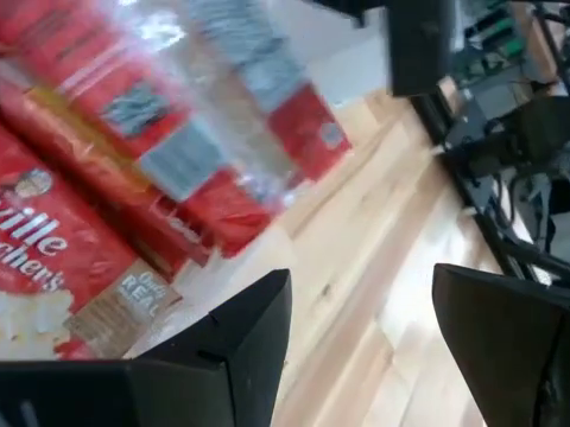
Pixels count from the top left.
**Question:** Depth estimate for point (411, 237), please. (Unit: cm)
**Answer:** About 44.0 cm.

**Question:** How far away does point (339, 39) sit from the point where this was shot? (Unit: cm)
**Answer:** About 28.2 cm.

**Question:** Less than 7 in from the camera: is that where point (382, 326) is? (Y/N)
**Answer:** N.

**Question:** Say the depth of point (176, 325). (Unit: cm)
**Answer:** About 24.6 cm.

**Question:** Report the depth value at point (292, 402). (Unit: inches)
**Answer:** About 11.2 in.

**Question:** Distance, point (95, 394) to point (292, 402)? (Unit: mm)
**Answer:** About 276 mm.

